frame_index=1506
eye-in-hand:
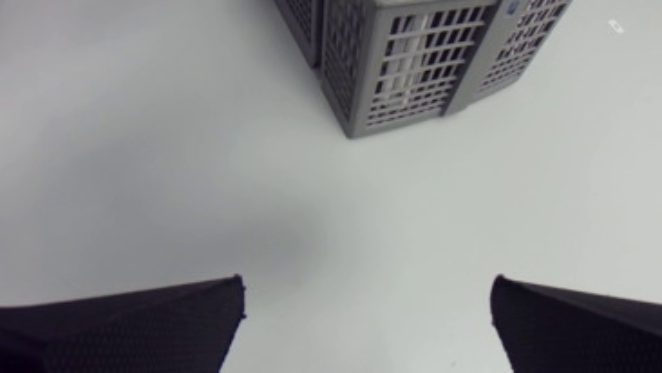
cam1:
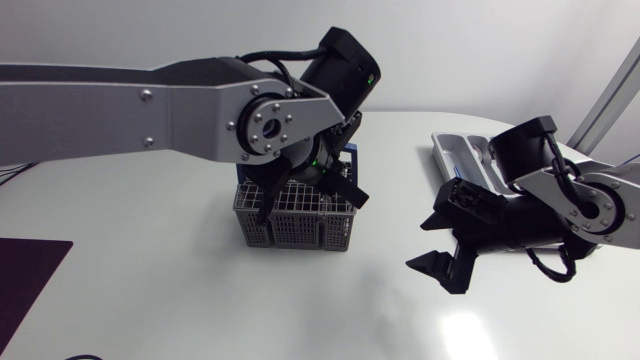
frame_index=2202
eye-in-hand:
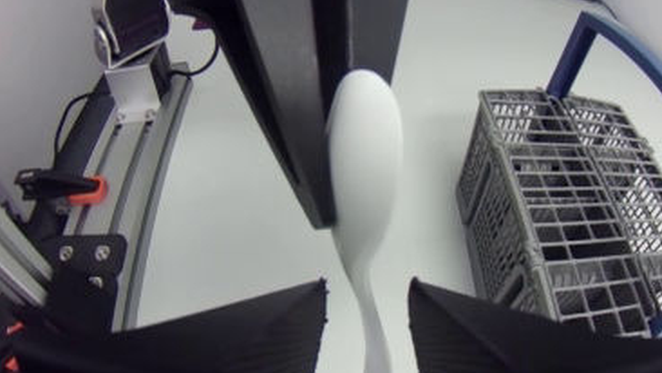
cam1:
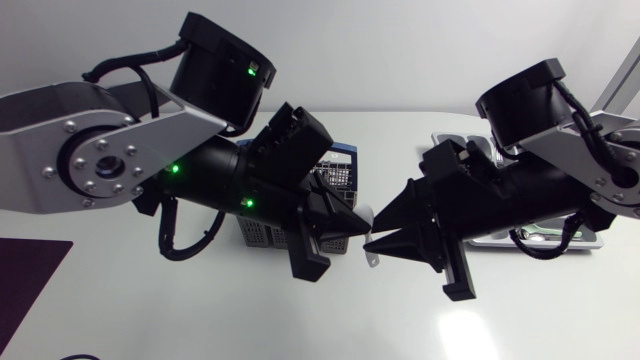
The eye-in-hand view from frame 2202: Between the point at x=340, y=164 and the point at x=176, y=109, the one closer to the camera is the point at x=340, y=164.
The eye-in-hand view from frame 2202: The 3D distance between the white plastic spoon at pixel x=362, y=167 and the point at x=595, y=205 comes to 22.4 centimeters.
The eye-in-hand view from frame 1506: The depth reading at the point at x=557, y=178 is 25.4 centimeters.
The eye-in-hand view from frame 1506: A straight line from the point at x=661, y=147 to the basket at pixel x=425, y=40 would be 26.0 centimeters long.
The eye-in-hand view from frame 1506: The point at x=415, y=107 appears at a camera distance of 24.1 centimeters.
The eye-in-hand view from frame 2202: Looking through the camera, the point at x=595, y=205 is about 23.1 centimeters away.
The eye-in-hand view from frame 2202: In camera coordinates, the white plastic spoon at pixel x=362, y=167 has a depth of 8.3 centimeters.
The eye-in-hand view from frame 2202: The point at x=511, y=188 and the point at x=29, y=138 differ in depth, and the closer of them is the point at x=511, y=188.
